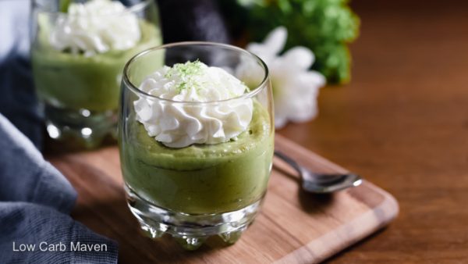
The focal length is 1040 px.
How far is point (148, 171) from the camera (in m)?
0.527
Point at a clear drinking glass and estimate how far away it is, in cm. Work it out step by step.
Position in the image: (196, 169)
Endpoints: (192, 248), (200, 42)
Span in the image = sqrt((200 - 192)^2 + (248 - 42)^2) = 206 px
Physical span ≈ 10.6 cm
Distance = focal length * physical span / span in the image = 1040 * 10.6 / 206 = 53.5 cm
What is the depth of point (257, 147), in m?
0.530
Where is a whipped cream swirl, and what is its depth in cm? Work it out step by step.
Position in the image: (193, 114)
Endpoints: (134, 105), (253, 106)
Span in the image = sqrt((253 - 134)^2 + (106 - 105)^2) = 119 px
Physical span ≈ 5.9 cm
Distance = focal length * physical span / span in the image = 1040 * 5.9 / 119 = 51.6 cm
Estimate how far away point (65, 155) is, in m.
0.648
